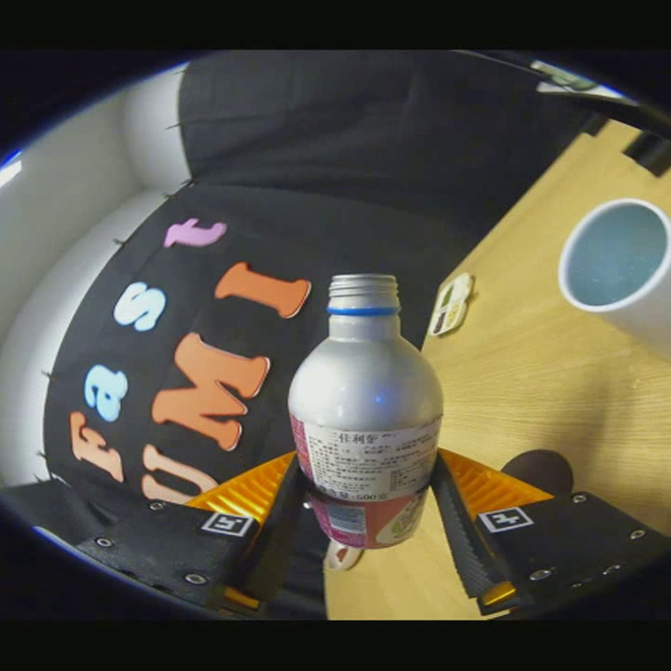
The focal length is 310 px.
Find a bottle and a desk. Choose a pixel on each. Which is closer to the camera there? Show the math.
Bottle: pixel (364, 410), depth ≈ 9.8 cm
Desk: pixel (573, 420), depth ≈ 18.9 cm
Compare the depths: 9.8 < 18.9
Closer: bottle
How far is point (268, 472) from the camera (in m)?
0.115
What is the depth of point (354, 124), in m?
0.567
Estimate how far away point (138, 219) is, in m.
1.361
